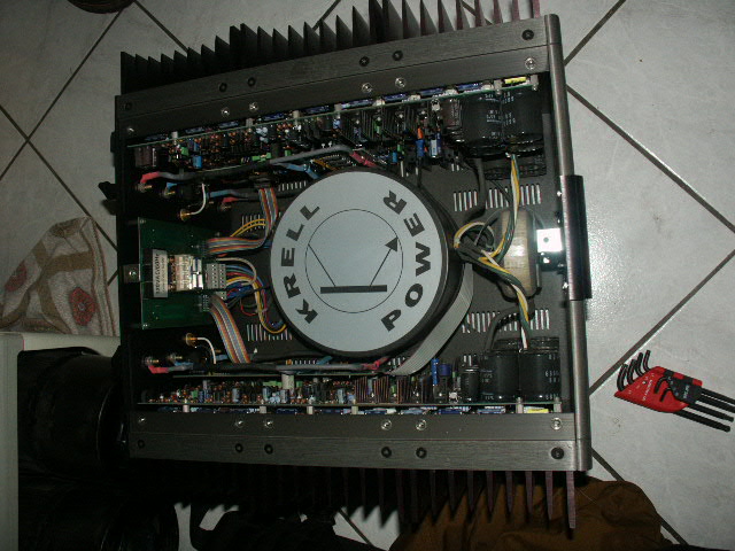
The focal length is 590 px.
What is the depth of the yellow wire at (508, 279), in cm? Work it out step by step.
Endpoints: (483, 251), (529, 320)
True size: about 8.3 cm
Apparent size = sqrt((529 - 483)^2 + (320 - 251)^2) = 83 px
Distance = focal length * true size / apparent size = 590 * 8.3 / 83 = 59.0 cm
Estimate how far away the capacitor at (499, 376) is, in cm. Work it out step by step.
Endpoints: (499, 350), (499, 402)
True size: about 4.8 cm
Apparent size = 402 - 350 = 52 px
Distance = focal length * true size / apparent size = 590 * 4.8 / 52 = 54.5 cm
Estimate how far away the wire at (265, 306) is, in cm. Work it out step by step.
Endpoints: (256, 282), (282, 332)
True size: about 7.1 cm
Apparent size = sqrt((282 - 256)^2 + (332 - 282)^2) = 56 px
Distance = focal length * true size / apparent size = 590 * 7.1 / 56 = 74.8 cm
